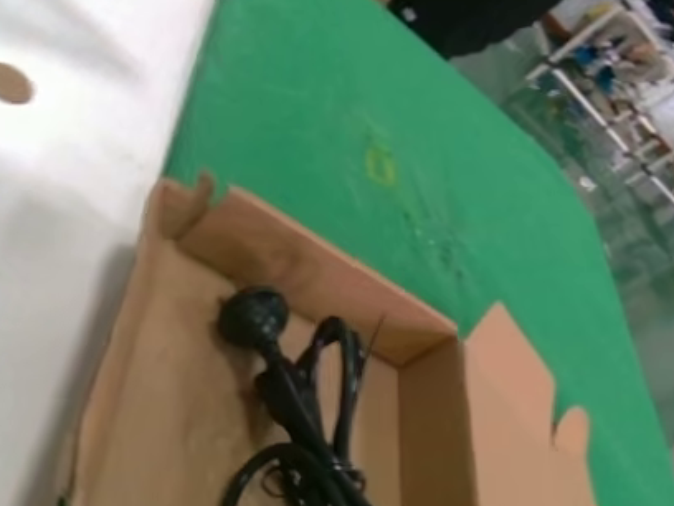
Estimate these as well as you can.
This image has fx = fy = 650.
Q: Please verify whether the lens is less than 36 centimetres from the spot at (35, 361). True or false?
A: true
Q: Tell me how far it is between the spot at (453, 404) and the spot at (5, 78). A rough figure will do. Reply in plain English.
A: Roughly 31 centimetres.
Q: What's the depth of the spot at (650, 229) in this frame? A rough figure will do. Reply in plain English.
A: I'd say 436 centimetres.
